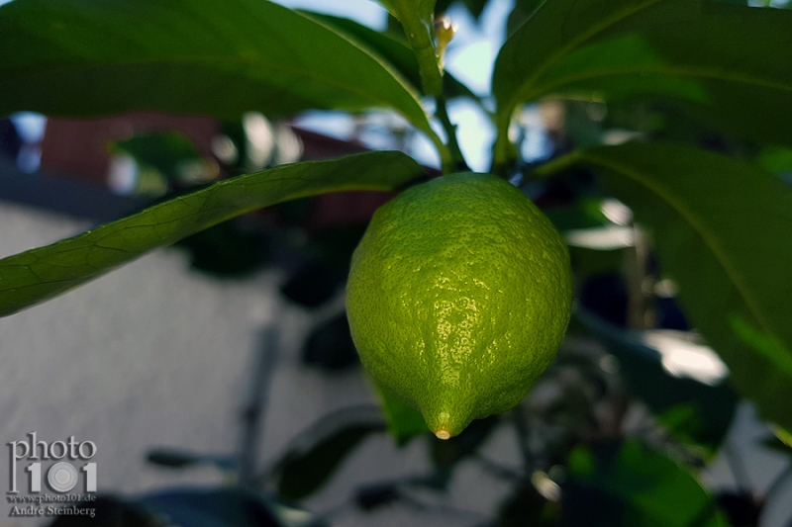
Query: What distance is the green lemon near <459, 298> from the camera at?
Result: 17.1 centimetres.
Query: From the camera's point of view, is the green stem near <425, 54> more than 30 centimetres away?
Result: No.
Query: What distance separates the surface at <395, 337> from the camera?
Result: 17.5 centimetres.
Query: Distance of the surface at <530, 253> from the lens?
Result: 18.2 centimetres.
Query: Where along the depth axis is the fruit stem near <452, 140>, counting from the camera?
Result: 22.5 centimetres.
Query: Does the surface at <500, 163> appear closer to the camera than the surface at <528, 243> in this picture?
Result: No.
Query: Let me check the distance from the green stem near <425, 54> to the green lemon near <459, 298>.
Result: 6.6 centimetres.
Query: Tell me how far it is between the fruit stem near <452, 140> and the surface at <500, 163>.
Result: 2.1 centimetres.
